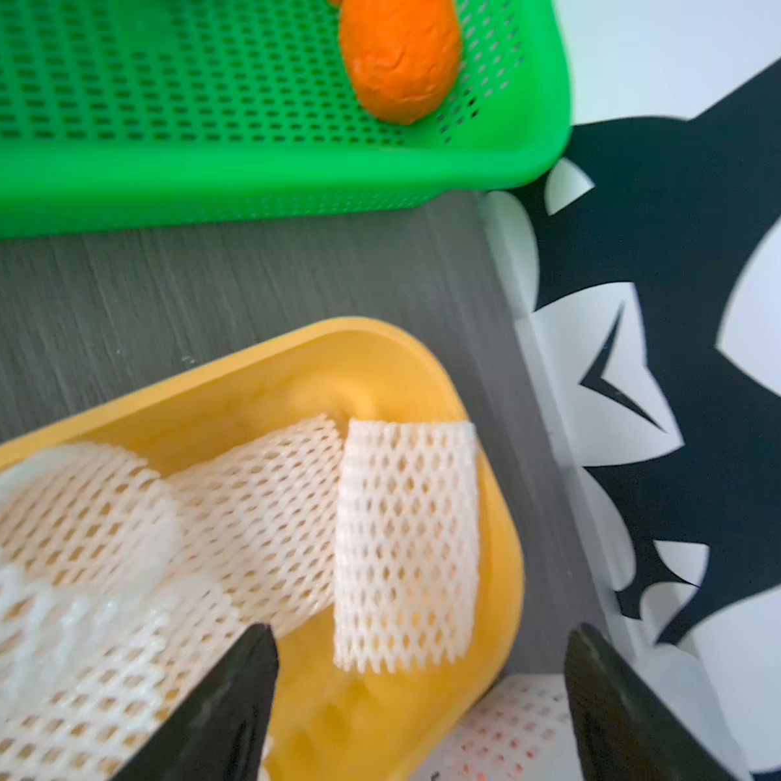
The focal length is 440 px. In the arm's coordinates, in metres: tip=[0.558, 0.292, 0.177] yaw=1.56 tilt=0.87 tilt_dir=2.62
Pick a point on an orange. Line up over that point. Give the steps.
Orange: pixel (397, 36)
Where the gripper would land: (299, 582)
Offset right in the picture ≈ 0.018 m
Offset up in the picture ≈ 0.254 m
Picture right, in the arm's axes = (cos(yaw), sin(yaw)) = (cos(1.56), sin(1.56)) = (0.011, 1.000)
Picture up, in the arm's axes = (-sin(yaw), cos(yaw)) = (-1.000, 0.011)
Move = offset right × picture right + offset up × picture up = 0.018 × (0.011, 1.000) + 0.254 × (-1.000, 0.011) = (-0.254, 0.021) m
Target = tip + move = (0.558, 0.292) + (-0.254, 0.021) = (0.304, 0.313) m
Length of the move = √((-0.254)² + 0.021²) = 0.255 m
Lined up to begin with (within 0.02 m)? 0.255 ≥ 0.02, so no
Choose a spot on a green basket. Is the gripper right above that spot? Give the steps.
Green basket: pixel (19, 118)
Where the gripper would land: (299, 582)
Offset right in the picture ≈ -0.134 m
Offset up in the picture ≈ 0.184 m
Picture right, in the arm's axes = (cos(yaw), sin(yaw)) = (cos(1.56), sin(1.56)) = (0.011, 1.000)
Picture up, in the arm's axes = (-sin(yaw), cos(yaw)) = (-1.000, 0.011)
Move = offset right × picture right + offset up × picture up = -0.134 × (0.011, 1.000) + 0.184 × (-1.000, 0.011) = (-0.185, -0.132) m
Target = tip + move = (0.558, 0.292) + (-0.185, -0.132) = (0.373, 0.160) m
Length of the move = √((-0.185)² + (-0.132)²) = 0.227 m
Lined up (within 0.02 m)? 0.227 ≥ 0.02, so no
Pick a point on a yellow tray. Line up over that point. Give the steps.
Yellow tray: pixel (354, 725)
Where the gripper would land: (299, 582)
Offset right in the picture ≈ 0.034 m
Offset up in the picture ≈ -0.061 m
Picture right, in the arm's axes = (cos(yaw), sin(yaw)) = (cos(1.56), sin(1.56)) = (0.011, 1.000)
Picture up, in the arm's axes = (-sin(yaw), cos(yaw)) = (-1.000, 0.011)
Move = offset right × picture right + offset up × picture up = 0.034 × (0.011, 1.000) + (-0.061) × (-1.000, 0.011) = (0.061, 0.033) m
Target = tip + move = (0.558, 0.292) + (0.061, 0.033) = (0.619, 0.325) m
Length of the move = √(0.061² + 0.033²) = 0.069 m
Lined up to begin with (within 0.02 m)? 0.069 ≥ 0.02, so no
